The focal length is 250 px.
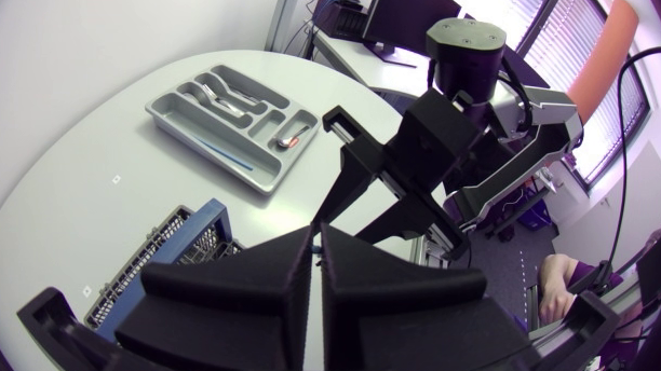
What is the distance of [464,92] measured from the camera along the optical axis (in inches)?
5.75

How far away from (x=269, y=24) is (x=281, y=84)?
67.8 centimetres

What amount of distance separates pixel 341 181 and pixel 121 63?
2.357ft

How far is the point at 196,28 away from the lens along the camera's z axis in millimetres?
640

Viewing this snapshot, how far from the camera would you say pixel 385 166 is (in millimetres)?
183

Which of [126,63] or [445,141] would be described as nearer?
[445,141]

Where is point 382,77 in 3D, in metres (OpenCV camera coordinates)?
(0.254, -0.511, 1.063)

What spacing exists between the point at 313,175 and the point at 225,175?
19.4 cm

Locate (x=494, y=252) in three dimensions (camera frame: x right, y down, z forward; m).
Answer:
(1.362, 0.587, 1.657)

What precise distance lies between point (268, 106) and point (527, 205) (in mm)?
1991

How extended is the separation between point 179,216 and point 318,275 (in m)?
0.250

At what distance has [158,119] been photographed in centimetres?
41.5

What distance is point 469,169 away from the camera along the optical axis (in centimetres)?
104.6

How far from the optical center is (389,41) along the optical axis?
1129 mm

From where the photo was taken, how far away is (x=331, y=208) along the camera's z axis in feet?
0.597

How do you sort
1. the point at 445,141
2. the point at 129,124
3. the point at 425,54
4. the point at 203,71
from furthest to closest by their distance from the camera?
the point at 425,54 > the point at 203,71 > the point at 129,124 > the point at 445,141

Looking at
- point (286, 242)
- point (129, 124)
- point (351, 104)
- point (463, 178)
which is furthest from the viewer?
point (463, 178)

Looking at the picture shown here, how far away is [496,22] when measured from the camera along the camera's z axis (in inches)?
58.01

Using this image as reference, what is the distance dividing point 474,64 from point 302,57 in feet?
4.976

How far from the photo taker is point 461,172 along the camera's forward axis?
1.064 meters

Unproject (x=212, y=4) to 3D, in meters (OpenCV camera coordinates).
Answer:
(-0.424, -0.647, 0.627)

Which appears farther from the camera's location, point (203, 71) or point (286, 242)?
point (203, 71)
